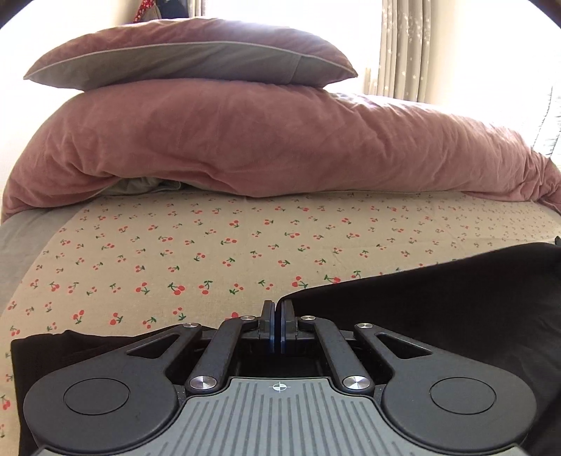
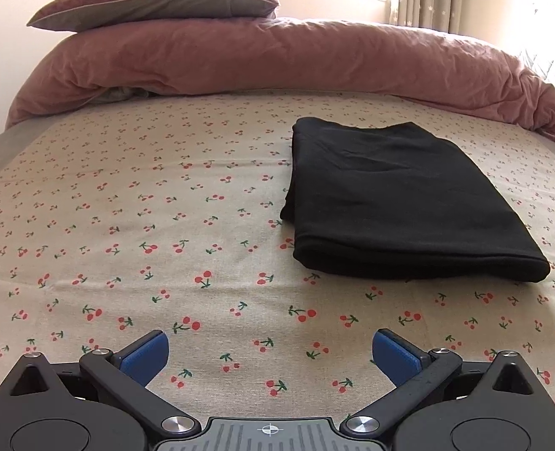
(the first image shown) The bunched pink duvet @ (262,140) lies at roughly 13.6 in from the camera.
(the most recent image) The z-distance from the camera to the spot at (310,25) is 22.7 in.
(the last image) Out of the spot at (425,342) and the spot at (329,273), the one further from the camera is the spot at (329,273).
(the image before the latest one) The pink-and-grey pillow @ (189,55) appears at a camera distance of 14.0 in.
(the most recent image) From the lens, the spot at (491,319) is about 7.4 in away.
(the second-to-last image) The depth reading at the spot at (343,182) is 15.7 in.
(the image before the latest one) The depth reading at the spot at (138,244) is 11.2 in.
